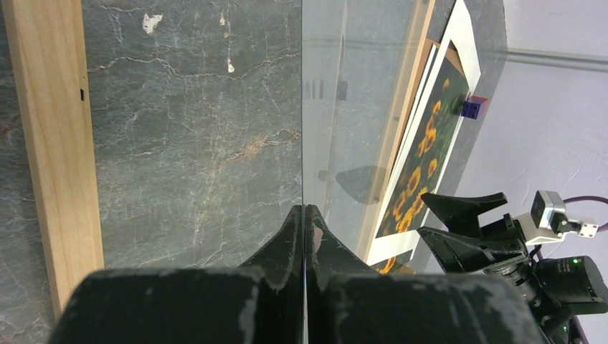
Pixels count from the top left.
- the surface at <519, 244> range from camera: 37 cm.
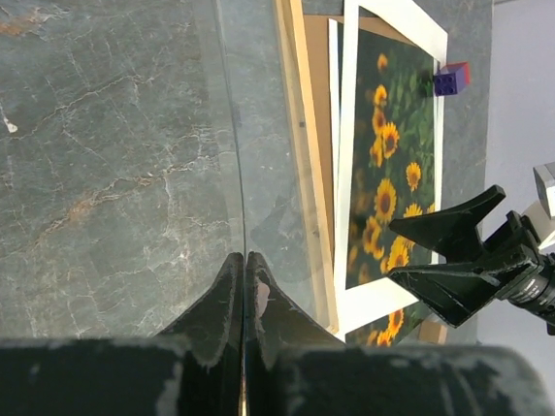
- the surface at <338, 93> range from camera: 43 cm.
